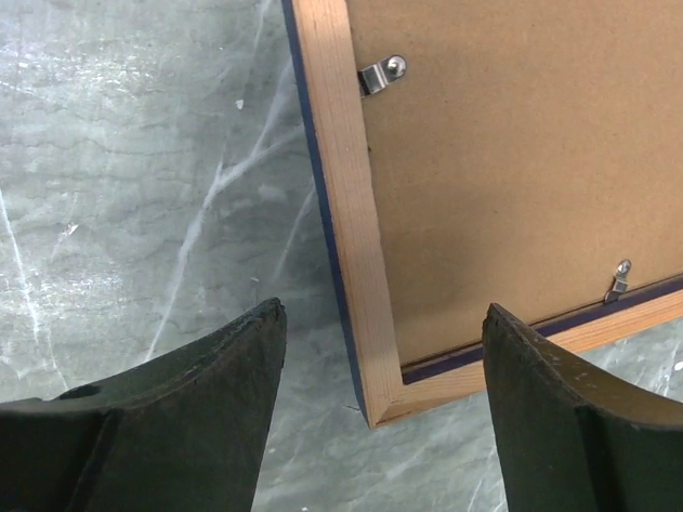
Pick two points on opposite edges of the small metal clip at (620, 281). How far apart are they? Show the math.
Actual size ≈ 2.0 cm
Edge pixels: (612, 302), (629, 261)
Apparent size = sqrt((629 - 612)^2 + (302 - 261)^2) = 44 px
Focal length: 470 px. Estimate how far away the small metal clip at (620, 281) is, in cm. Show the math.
Distance from the camera = focal length * actual size / apparent size = 470 * 2.0 / 44 = 21.4 cm
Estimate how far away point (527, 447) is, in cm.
9.4
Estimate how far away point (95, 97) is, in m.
0.13
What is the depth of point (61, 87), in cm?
12.7
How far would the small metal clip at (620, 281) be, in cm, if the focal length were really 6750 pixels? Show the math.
Distance from the camera = focal length * actual size / apparent size = 6750 * 2.0 / 44 = 306.8 cm
